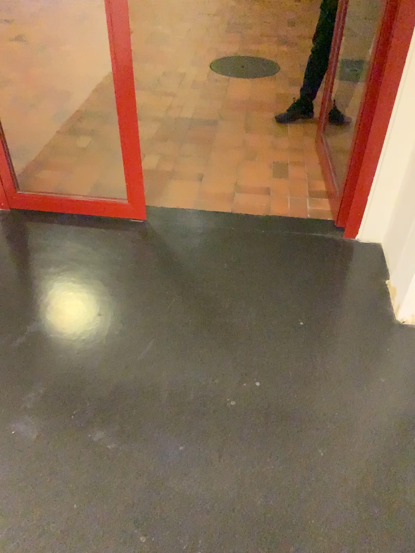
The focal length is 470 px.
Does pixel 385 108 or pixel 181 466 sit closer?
pixel 181 466

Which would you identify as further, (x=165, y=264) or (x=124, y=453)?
(x=165, y=264)

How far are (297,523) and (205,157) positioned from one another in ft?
7.35

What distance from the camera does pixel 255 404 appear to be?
1602 millimetres

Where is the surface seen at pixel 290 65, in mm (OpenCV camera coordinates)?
(850, -2159, 4724)

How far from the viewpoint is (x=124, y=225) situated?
7.94 ft

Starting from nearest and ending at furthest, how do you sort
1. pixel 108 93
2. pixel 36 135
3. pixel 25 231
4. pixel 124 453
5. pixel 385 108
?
pixel 124 453 → pixel 385 108 → pixel 25 231 → pixel 36 135 → pixel 108 93

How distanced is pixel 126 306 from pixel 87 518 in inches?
33.6

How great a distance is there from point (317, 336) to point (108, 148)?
197cm

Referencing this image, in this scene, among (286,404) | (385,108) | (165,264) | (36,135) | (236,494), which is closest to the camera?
(236,494)

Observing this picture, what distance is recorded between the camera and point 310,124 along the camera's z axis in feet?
11.2

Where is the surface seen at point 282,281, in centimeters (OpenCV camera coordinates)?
(33, 2, 209)

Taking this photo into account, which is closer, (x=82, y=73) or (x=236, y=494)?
(x=236, y=494)

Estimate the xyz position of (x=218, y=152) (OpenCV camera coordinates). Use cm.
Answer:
(7, -81, 304)

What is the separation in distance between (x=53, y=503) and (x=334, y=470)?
83 centimetres

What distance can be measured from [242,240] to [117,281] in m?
0.66

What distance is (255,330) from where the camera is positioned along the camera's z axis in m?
1.87

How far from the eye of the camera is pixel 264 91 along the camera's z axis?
396 centimetres

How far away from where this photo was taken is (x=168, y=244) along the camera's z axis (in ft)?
7.50

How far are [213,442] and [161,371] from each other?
0.34 meters

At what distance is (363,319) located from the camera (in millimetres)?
1911

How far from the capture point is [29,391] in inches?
63.8

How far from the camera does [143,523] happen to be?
1301mm
